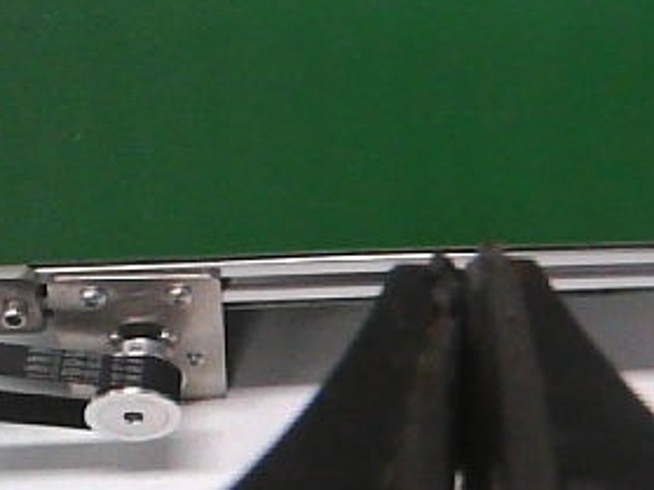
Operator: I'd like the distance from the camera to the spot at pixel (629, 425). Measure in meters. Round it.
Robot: 0.08 meters, roughly.
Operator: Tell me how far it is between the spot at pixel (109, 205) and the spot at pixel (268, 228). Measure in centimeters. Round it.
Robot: It comes to 5 centimeters.
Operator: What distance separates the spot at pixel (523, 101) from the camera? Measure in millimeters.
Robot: Around 386 millimeters.
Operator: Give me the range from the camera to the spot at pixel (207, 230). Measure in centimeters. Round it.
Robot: 35 centimeters or so.
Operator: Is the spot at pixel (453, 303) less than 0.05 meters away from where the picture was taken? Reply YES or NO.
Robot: NO
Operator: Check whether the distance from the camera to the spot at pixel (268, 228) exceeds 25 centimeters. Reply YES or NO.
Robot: YES
